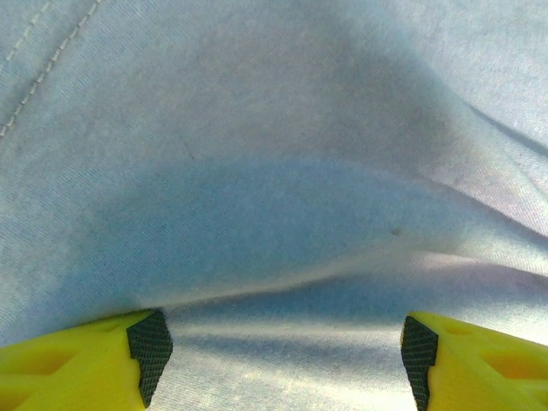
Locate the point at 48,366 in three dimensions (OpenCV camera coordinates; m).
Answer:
(-0.048, 0.034, 0.071)

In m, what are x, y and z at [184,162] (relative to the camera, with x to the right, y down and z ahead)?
(-0.024, -0.011, 0.091)

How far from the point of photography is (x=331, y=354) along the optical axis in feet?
0.350

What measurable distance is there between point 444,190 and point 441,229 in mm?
13

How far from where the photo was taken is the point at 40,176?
0.083 metres

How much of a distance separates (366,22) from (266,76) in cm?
3.5

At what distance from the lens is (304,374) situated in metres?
0.105

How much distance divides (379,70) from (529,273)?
0.092 metres

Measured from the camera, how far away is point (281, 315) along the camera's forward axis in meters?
0.102

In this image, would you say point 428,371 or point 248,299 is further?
point 248,299

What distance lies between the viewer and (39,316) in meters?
0.085

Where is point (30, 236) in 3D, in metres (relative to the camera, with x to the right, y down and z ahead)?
(-0.061, 0.008, 0.084)

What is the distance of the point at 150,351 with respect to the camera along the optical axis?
88 mm

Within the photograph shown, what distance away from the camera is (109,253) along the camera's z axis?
0.290 ft

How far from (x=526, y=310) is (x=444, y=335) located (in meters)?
0.076

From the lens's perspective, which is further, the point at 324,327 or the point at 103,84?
the point at 324,327

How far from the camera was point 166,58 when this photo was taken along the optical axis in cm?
8.7

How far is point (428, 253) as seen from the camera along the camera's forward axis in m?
0.112

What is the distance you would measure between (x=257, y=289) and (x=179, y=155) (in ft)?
0.144

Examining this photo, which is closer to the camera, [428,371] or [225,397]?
[428,371]

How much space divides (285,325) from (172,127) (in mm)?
65
